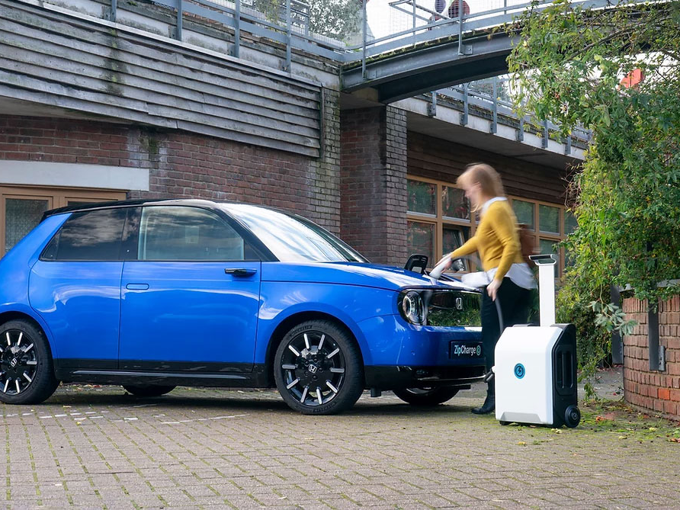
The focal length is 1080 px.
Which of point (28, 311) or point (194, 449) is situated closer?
point (194, 449)

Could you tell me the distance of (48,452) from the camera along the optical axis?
612 cm

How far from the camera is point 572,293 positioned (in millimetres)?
9269

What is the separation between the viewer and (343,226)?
55.1 feet

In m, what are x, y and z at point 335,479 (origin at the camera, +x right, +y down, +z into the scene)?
(-0.02, 1.05, 5.02)

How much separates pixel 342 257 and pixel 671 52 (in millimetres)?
3009

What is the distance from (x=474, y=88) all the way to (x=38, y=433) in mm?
13368

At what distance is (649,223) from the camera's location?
7.45 metres

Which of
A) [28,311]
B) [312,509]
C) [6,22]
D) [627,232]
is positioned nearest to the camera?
[312,509]

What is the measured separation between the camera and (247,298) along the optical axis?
8.28 metres

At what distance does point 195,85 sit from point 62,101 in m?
2.15

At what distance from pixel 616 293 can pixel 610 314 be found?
1.58ft

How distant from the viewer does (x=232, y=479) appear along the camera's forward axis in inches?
200

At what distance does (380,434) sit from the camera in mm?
6841

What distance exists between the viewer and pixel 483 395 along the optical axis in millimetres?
11267

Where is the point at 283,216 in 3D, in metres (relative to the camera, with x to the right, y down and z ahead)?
(-0.48, -0.33, 9.22)

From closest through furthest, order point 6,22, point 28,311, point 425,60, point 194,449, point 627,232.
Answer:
point 194,449, point 627,232, point 28,311, point 6,22, point 425,60

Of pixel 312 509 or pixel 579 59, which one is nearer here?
pixel 312 509

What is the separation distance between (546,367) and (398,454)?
1.61 meters

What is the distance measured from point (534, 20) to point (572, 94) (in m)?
1.00

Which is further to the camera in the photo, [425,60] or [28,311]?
[425,60]

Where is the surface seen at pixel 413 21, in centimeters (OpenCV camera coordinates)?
(106, -335, 1547)

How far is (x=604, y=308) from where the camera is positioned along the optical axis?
8160 millimetres
